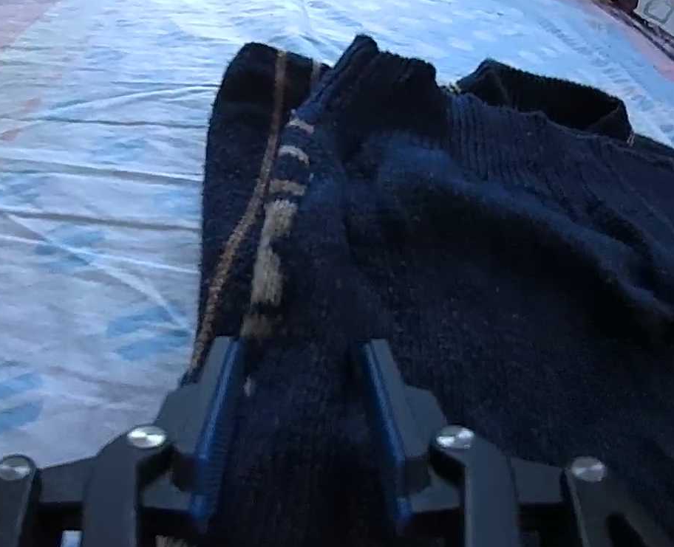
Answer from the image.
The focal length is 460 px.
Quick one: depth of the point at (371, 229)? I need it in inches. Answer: 6.3 in from the camera.
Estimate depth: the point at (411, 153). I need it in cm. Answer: It's roughly 19.0 cm from the lens.
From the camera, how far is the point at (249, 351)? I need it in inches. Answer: Close to 4.8 in.
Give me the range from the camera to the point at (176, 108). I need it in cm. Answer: About 23.7 cm from the camera.
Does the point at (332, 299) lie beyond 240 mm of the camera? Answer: no
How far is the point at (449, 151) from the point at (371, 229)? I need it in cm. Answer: I get 7.8 cm.
